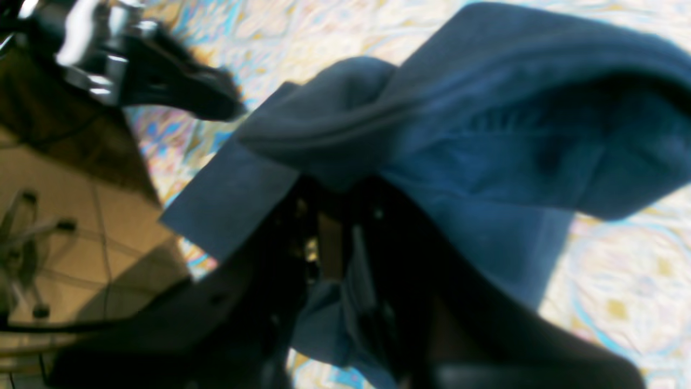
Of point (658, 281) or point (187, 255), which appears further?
point (187, 255)

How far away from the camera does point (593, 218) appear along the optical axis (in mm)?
209

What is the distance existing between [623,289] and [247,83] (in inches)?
14.73

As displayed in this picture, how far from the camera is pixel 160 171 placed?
0.326 m

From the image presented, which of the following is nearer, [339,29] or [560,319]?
[560,319]

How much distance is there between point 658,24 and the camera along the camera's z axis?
233 millimetres

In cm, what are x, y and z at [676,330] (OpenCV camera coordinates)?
(20.7, 8.5, 18.1)

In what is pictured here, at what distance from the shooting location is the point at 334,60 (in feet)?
1.011

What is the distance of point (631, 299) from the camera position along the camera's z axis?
0.191 m

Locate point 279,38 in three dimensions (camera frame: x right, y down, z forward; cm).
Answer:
(-7.5, -17.9, 33.7)

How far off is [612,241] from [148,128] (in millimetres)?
459

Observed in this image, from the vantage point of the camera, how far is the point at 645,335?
0.184 metres

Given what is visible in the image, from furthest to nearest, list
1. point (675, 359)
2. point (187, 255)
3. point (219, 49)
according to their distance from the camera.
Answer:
point (219, 49) → point (187, 255) → point (675, 359)

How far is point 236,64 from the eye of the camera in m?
0.343

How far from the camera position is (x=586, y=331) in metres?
0.193

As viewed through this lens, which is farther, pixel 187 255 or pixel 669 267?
pixel 187 255

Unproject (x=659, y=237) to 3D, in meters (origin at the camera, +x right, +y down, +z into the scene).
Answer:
(0.213, 0.029, 0.197)

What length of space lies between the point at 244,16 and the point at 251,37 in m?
0.038

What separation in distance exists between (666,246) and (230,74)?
41.4 centimetres

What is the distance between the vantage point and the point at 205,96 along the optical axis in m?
0.275

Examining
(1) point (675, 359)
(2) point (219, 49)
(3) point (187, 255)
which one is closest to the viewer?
(1) point (675, 359)

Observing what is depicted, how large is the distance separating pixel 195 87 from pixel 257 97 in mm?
67

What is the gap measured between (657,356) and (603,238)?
0.248 feet
